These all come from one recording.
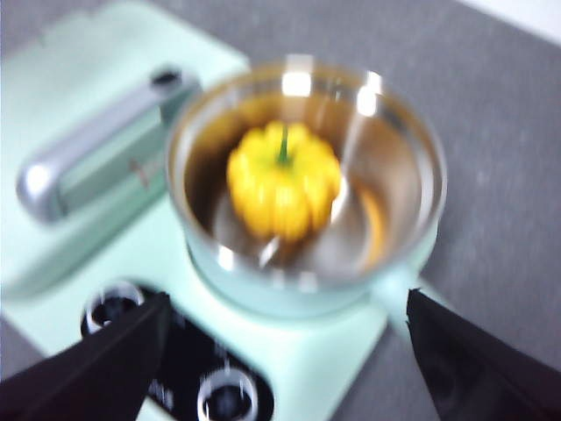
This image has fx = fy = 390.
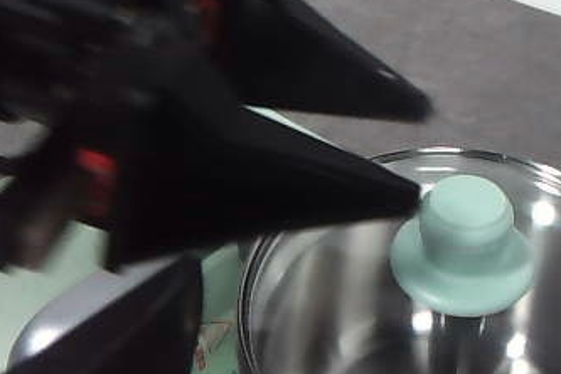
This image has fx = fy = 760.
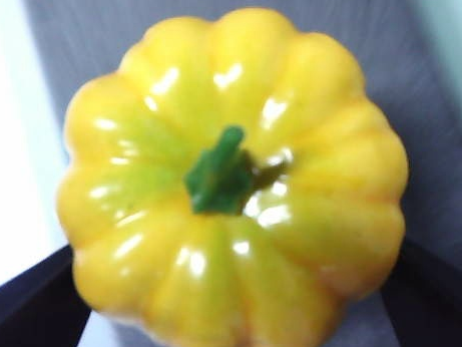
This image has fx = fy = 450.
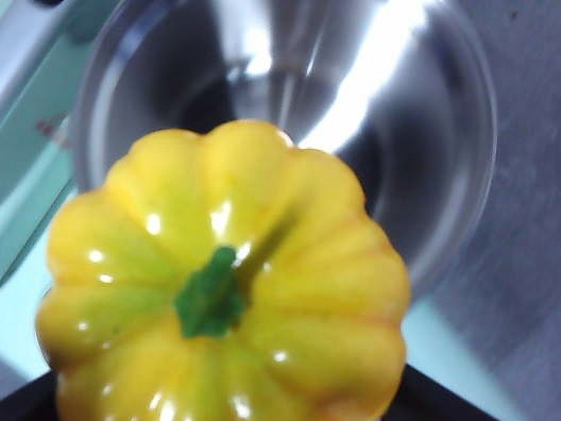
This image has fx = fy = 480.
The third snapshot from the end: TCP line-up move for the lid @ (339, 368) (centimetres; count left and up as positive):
2, -14
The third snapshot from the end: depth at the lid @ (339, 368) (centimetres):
30
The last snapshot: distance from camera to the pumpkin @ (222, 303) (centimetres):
9
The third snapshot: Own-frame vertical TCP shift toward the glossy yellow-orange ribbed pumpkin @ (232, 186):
up
